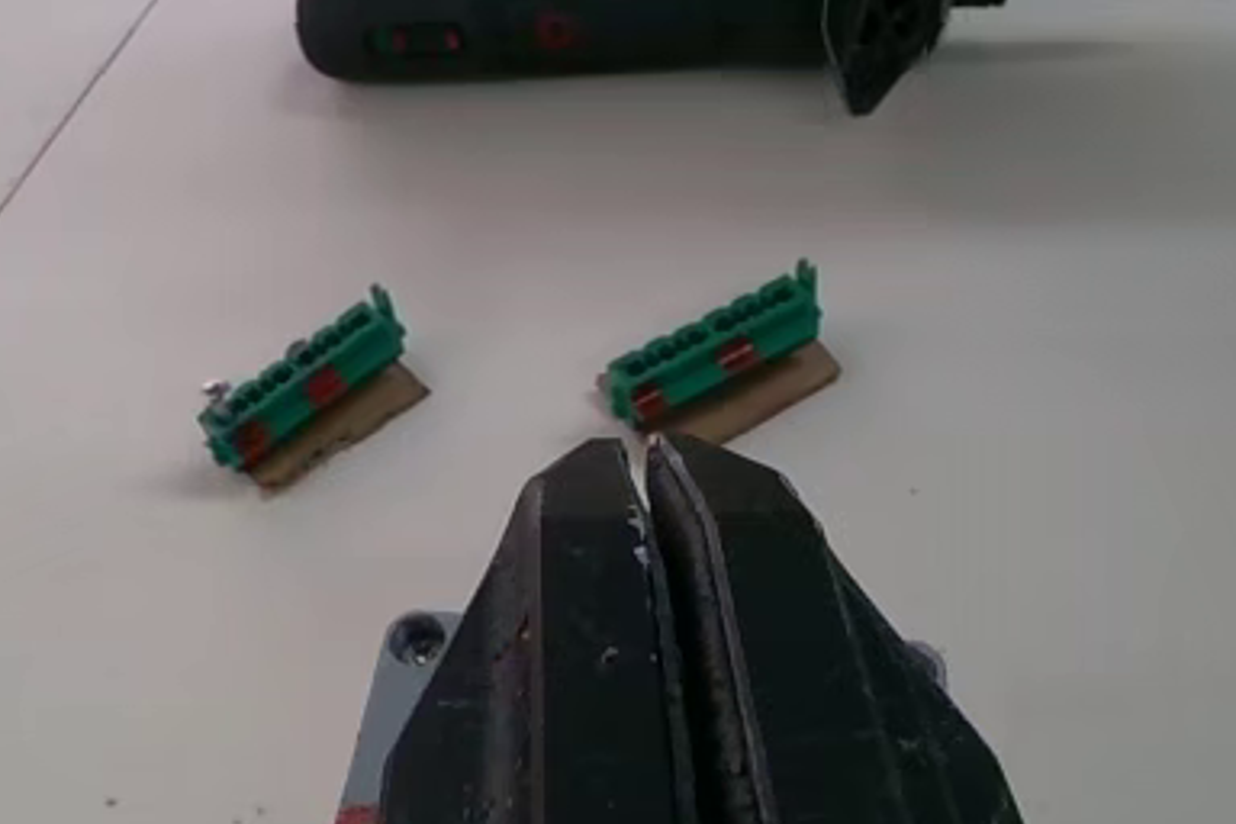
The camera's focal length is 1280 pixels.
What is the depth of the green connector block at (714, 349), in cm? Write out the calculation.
Actual size ≈ 4.8 cm
Edge pixels: (610, 404), (815, 296)
Size in the image = sqrt((815 - 610)^2 + (404 - 296)^2) = 232 px
Depth = focal length * actual size / size in the image = 1280 * 4.8 / 232 = 26.5 cm
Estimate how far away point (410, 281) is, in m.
0.307
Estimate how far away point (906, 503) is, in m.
0.243
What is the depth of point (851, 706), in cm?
6.4
